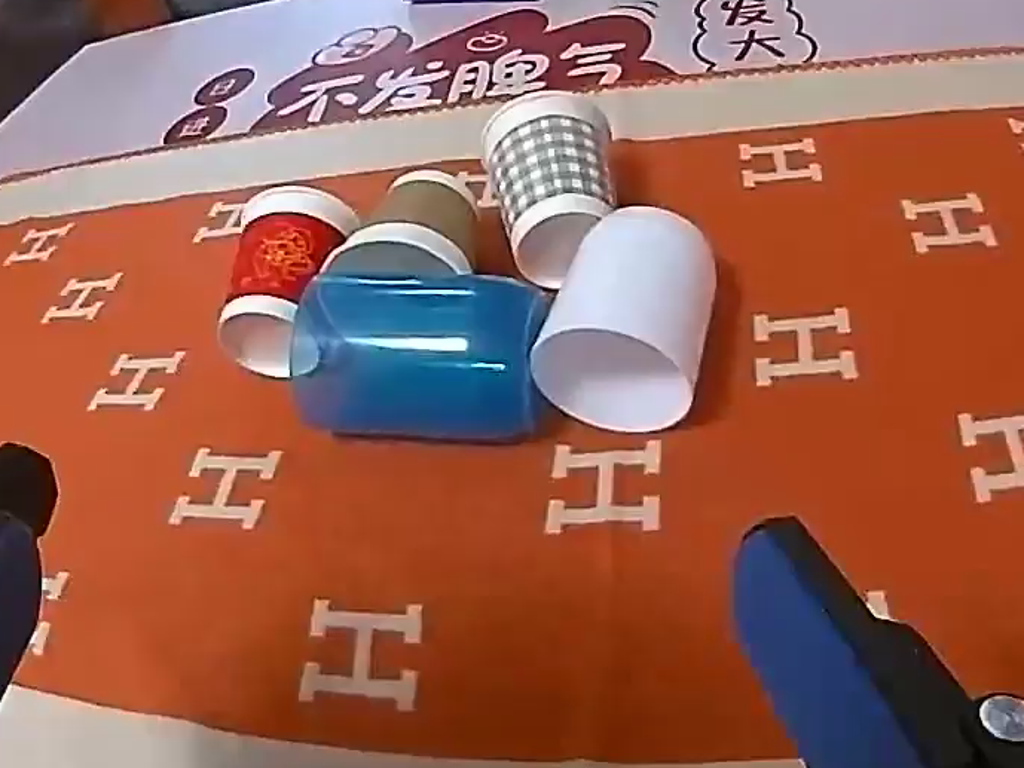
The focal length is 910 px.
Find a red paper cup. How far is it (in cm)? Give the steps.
Position in the image: (292, 226)
Edges: (233, 359), (315, 189)
Span in the image = √((315 − 233)² + (359 − 189)²) = 189 px
True span ≈ 9.9 cm
Depth = focal length × true span ÷ span in the image = 910 × 9.9 ÷ 189 = 47.7 cm
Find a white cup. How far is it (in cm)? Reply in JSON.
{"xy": [614, 361], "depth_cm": 36.2}
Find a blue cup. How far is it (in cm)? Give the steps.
Position in the image: (384, 354)
Edges: (292, 356), (528, 360)
Span in the image = √((528 − 292)² + (360 − 356)²) = 236 px
True span ≈ 10.4 cm
Depth = focal length × true span ÷ span in the image = 910 × 10.4 ÷ 236 = 40.1 cm
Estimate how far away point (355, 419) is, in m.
0.41
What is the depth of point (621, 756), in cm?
27.2
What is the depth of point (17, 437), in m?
0.50
